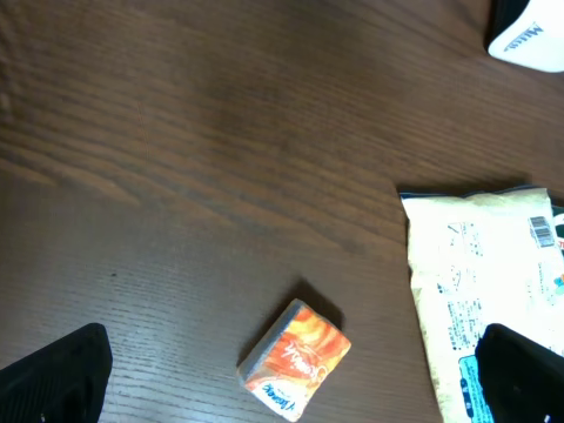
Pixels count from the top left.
Input: Looking at this photo, is the spot at pixel (20, 403) farther from the camera than the spot at pixel (66, 259)?
A. No
B. Yes
Output: A. No
Input: Nearer to camera: the spot at pixel (511, 381), or the spot at pixel (133, 42)?
A. the spot at pixel (511, 381)
B. the spot at pixel (133, 42)
Output: A. the spot at pixel (511, 381)
Input: If you stretched a string from the spot at pixel (133, 42) straight to the spot at pixel (66, 259), how long would it be?
A. 10.6 centimeters
B. 16.7 centimeters
Output: B. 16.7 centimeters
Input: How far does the spot at pixel (7, 343) lie from the point of view of this shot?
A. 17.3 centimeters
B. 27.1 centimeters
Output: B. 27.1 centimeters
Input: what is distance of the spot at pixel (437, 25) to the camera
A. 32.9 centimeters
B. 63.5 centimeters
Output: A. 32.9 centimeters
Input: distance from camera to the spot at pixel (267, 341)?
A. 4.0 centimeters
B. 7.7 centimeters
C. 28.6 centimeters
D. 14.8 centimeters
Output: C. 28.6 centimeters
